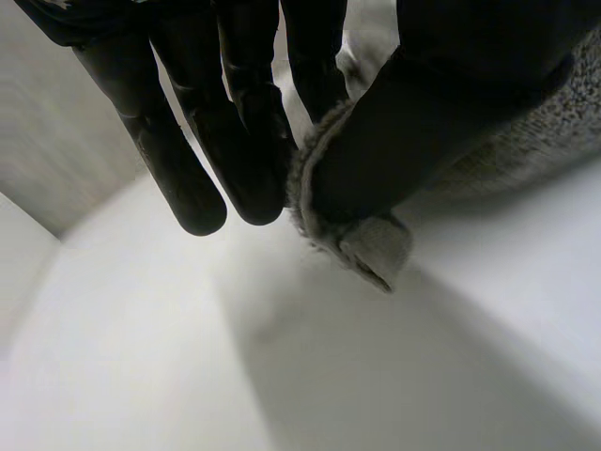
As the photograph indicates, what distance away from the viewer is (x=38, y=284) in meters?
0.501

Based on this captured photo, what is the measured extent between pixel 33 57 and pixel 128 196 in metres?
0.242

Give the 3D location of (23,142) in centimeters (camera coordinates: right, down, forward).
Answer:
(-44.3, -13.7, 58.1)

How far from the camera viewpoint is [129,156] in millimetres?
645

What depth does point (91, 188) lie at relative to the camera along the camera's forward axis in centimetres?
64.1

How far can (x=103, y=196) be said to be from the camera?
2.140 feet

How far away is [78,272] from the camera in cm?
44.2

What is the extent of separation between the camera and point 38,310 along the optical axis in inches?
16.58

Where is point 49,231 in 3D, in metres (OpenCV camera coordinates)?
(-0.438, 0.005, 0.635)

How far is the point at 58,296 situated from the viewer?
414mm

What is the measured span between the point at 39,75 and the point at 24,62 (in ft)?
0.076

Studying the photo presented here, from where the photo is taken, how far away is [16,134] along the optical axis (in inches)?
22.63

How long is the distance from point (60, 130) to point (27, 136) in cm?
4.8

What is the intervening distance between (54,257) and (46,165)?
161 mm

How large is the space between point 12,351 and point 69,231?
1.043 ft

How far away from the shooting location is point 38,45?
54.6 cm

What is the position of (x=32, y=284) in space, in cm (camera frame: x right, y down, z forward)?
(-36.4, 7.5, 49.4)
